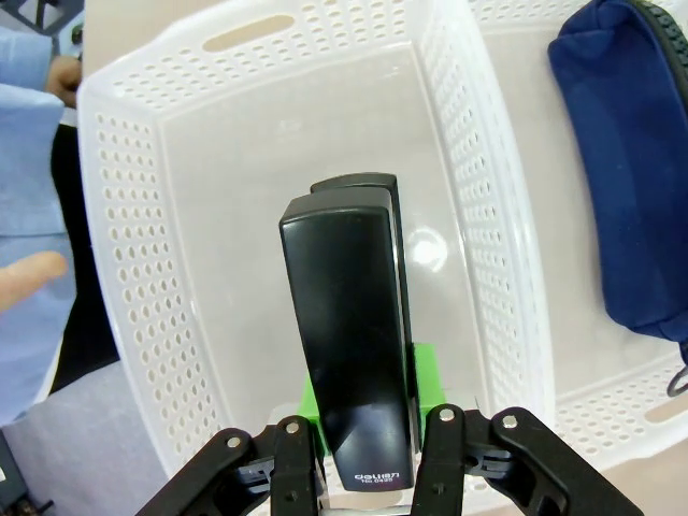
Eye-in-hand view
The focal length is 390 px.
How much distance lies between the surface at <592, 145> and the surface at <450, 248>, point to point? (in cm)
11.5

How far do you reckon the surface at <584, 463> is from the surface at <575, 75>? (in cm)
22.5

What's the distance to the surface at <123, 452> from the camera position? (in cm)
136.4

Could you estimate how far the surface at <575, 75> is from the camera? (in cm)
19.6

